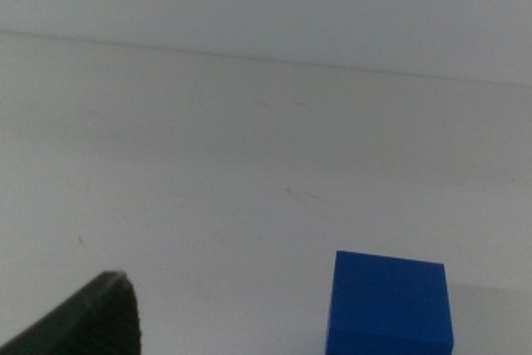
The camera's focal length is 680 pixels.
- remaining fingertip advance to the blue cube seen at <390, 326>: 124 millimeters.
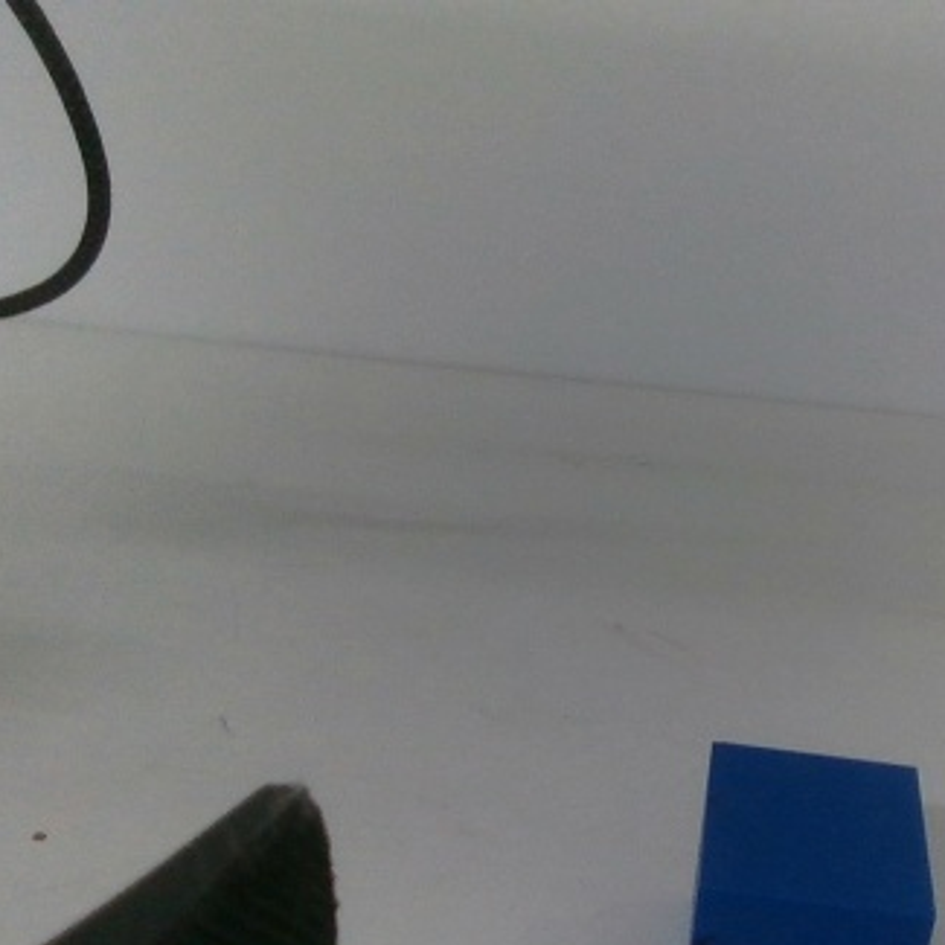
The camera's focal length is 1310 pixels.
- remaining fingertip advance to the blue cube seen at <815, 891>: 124 millimeters.
